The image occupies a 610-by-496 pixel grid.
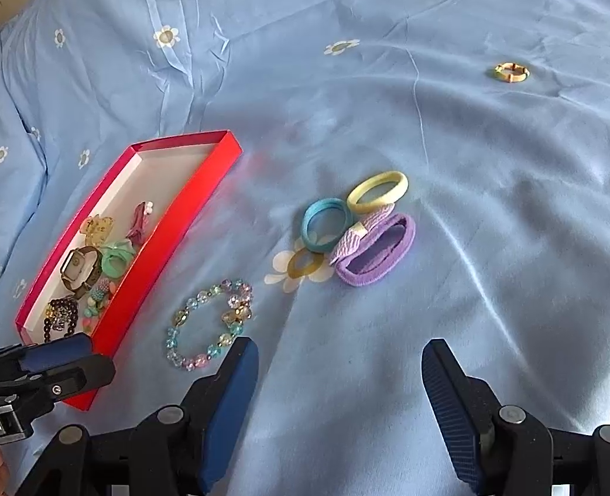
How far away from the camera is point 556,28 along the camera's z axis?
0.825 feet

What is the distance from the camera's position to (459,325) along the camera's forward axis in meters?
0.144

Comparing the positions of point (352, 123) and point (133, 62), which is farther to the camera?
point (133, 62)

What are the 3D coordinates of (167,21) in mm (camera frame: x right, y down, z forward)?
(-245, -386, 497)

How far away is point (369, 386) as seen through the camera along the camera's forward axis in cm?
14.4

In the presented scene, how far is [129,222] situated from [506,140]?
36.6 centimetres

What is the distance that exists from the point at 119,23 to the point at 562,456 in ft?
2.491

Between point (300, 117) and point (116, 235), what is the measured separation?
0.237 meters

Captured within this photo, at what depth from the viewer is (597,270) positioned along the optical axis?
4.71 inches

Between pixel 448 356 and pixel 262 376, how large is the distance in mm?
102

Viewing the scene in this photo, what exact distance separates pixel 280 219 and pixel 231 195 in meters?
0.075

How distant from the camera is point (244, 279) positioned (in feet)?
0.757

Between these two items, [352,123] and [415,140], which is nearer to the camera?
[415,140]

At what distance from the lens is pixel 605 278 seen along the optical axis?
0.378ft

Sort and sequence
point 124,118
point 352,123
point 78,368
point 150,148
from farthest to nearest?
point 124,118 → point 150,148 → point 352,123 → point 78,368

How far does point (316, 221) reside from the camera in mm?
234

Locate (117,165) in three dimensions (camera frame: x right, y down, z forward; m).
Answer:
(-0.255, -0.110, 0.430)

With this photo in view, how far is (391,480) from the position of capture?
111 mm

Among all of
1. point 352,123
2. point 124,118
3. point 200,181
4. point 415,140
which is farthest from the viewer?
point 124,118

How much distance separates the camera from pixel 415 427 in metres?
0.123

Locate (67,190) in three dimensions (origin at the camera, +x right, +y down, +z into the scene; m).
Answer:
(-0.491, -0.117, 0.618)

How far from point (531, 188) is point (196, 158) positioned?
330 millimetres

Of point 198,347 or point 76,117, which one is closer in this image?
point 198,347
